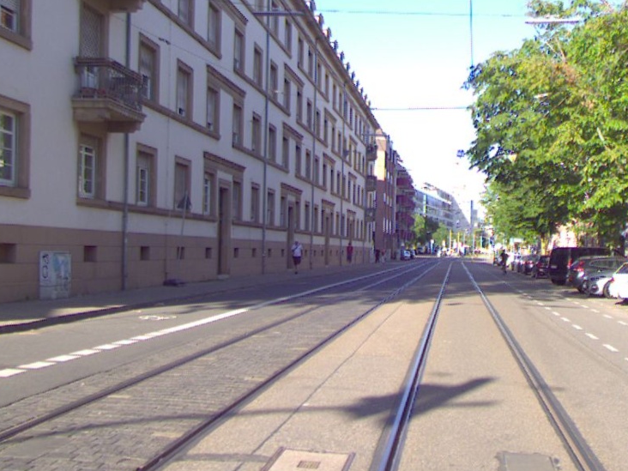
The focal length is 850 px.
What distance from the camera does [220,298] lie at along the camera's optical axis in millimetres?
23157

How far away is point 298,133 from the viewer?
51020 millimetres

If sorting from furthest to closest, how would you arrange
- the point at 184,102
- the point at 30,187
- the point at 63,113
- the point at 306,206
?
the point at 306,206, the point at 184,102, the point at 63,113, the point at 30,187

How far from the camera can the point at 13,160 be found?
19195 millimetres

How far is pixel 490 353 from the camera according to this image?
12199 mm

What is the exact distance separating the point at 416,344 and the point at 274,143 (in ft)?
107

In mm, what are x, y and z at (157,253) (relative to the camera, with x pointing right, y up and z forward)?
(-5011, -568, 27625)

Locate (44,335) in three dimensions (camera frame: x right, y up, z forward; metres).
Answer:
(-4.23, -1.52, 13.46)

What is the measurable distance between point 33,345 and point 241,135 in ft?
87.6

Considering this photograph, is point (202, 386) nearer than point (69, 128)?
Yes

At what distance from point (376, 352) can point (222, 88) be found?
24.4m

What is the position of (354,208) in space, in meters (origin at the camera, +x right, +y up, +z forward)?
(3.78, 2.37, 78.58)

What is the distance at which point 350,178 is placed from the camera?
76699mm

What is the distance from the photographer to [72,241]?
21544mm

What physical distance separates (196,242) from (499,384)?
23.2 meters

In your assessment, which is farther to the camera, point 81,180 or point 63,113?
point 81,180

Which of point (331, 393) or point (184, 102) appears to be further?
point (184, 102)

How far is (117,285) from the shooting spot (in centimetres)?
2441

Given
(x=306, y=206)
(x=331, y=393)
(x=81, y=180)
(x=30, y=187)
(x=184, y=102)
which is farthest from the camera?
(x=306, y=206)

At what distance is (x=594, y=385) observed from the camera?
938cm

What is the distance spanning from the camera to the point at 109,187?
78.0 feet

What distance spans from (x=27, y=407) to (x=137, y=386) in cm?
143

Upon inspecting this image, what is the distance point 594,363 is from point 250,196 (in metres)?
29.1
